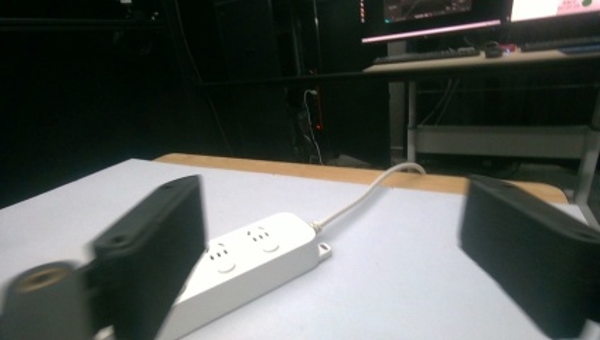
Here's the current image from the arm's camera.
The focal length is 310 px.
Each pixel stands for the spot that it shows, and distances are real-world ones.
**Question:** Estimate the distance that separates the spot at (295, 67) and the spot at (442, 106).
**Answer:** ~0.97 meters

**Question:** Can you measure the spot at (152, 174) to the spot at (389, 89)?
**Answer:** ~1.64 meters

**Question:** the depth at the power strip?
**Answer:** ~0.26 meters

